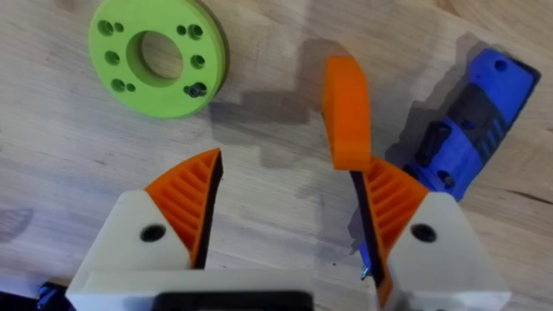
Need depth of the point at <335, 51> from the camera. I need it in centimeters. About 23.0cm
What's the camera's distance to the small black screw at <197, 89> (centimeters)? Don't guess: give "missing" if it isn't shown. About 22.0cm
Tell me if the point at <355, 238> is beyond 43cm from the camera. Write 1 for yes and 0 for no. 0
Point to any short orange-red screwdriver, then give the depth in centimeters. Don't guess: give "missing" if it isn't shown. missing
